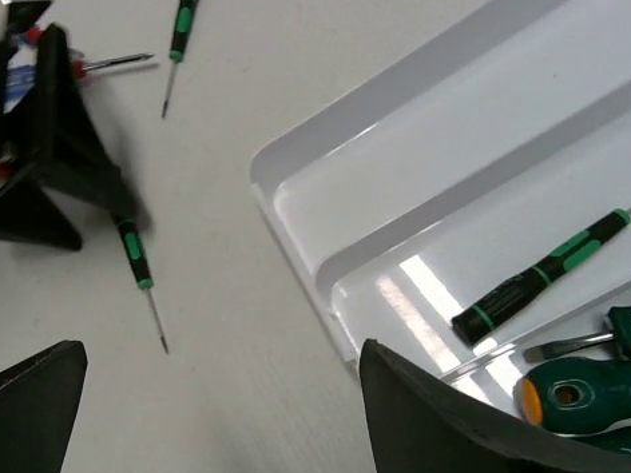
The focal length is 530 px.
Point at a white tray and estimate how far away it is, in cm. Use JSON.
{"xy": [444, 169], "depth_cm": 30.2}
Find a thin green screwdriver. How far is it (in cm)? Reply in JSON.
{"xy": [544, 278], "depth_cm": 25.8}
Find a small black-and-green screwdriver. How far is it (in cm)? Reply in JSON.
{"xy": [134, 254], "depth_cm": 36.2}
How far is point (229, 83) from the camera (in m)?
0.381
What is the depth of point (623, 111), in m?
0.270
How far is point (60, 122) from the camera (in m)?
0.315
